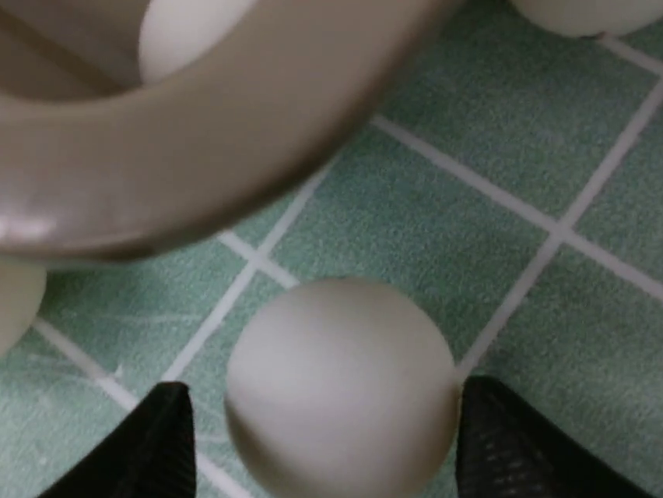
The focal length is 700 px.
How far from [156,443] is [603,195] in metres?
0.11

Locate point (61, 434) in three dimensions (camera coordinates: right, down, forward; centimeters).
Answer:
(-6.0, 4.1, 15.5)

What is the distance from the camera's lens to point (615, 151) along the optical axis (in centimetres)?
15.5

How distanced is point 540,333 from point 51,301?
0.11 meters

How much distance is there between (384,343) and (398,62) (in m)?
0.06

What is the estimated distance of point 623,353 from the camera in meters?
0.14

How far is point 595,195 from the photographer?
0.15 m

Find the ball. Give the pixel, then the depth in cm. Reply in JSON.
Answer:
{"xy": [339, 393], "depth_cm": 10.9}

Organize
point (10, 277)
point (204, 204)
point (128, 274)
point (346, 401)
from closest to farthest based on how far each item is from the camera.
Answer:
point (204, 204), point (346, 401), point (10, 277), point (128, 274)

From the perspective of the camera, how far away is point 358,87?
6.6cm

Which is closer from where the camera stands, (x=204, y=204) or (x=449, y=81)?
(x=204, y=204)

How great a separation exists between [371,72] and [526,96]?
0.10 meters

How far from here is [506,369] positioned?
14.7 cm

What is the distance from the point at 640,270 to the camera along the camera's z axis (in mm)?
149

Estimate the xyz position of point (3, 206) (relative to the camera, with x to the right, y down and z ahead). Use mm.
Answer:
(-31, -4, 66)

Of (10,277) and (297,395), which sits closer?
(297,395)

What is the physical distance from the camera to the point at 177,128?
2.61 inches

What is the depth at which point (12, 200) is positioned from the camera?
6.7 centimetres
